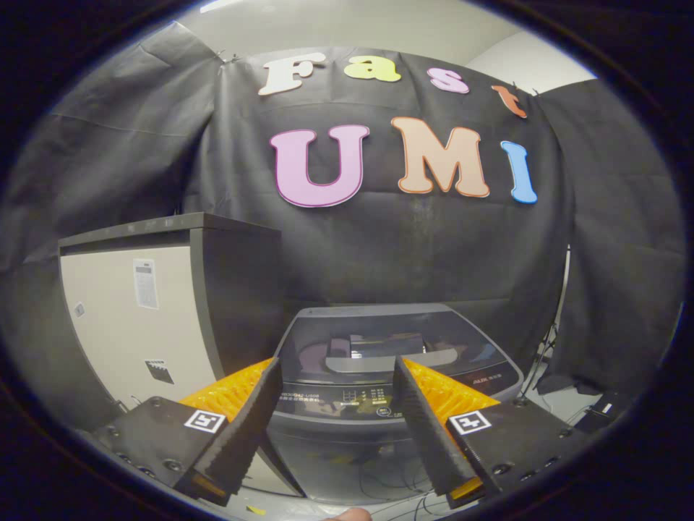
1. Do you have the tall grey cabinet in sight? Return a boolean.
True
